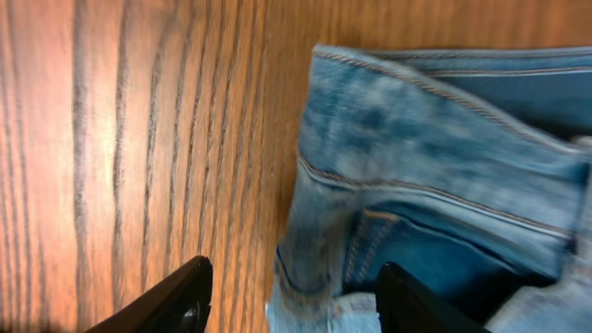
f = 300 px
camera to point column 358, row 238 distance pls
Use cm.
Approximately 12.3 cm
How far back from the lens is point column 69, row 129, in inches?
Approximately 4.8 in
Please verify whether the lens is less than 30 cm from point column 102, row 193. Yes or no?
Yes
